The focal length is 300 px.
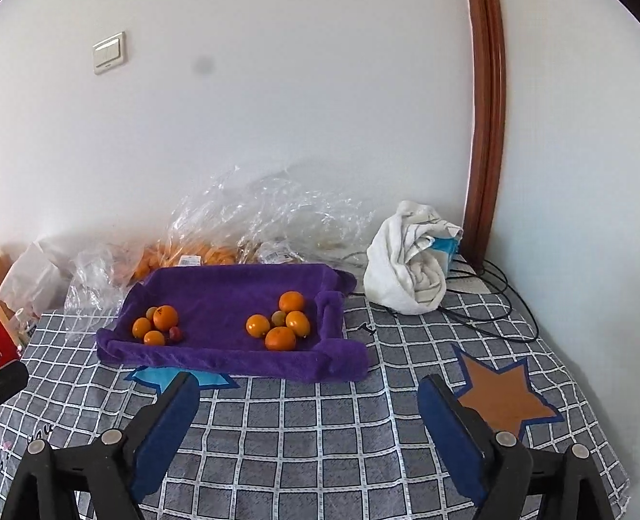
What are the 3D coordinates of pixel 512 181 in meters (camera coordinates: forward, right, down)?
(0.515, 0.401, -0.177)

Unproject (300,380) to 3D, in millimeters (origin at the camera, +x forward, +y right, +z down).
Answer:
(344, -24, 147)

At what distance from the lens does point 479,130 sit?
1.788 feet

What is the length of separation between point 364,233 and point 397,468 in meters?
0.44

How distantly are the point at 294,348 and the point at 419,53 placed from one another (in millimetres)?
616

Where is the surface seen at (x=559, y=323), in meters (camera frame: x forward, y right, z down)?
(0.392, 0.427, 0.095)

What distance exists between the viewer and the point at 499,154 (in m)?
0.53

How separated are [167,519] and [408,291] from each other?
0.43 m

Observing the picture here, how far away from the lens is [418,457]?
0.24 m

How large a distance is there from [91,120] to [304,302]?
25.19 inches

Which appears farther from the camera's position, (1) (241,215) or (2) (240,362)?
(1) (241,215)

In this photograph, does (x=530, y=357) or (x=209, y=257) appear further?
(x=209, y=257)

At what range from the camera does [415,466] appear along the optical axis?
232 millimetres

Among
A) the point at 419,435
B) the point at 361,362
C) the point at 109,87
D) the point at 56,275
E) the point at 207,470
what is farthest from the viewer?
the point at 56,275

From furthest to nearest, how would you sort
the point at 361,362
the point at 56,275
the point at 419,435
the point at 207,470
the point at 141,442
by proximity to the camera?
the point at 56,275 > the point at 361,362 > the point at 419,435 > the point at 207,470 > the point at 141,442

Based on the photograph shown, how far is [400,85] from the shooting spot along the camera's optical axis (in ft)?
1.73

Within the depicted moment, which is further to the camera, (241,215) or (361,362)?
(241,215)

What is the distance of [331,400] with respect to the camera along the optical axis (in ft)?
1.04

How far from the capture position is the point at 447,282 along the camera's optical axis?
52.4 centimetres

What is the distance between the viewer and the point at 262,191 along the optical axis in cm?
58.8

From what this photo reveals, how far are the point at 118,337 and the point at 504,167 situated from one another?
0.79 metres

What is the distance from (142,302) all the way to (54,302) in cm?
38.8

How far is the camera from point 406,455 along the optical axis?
243 millimetres
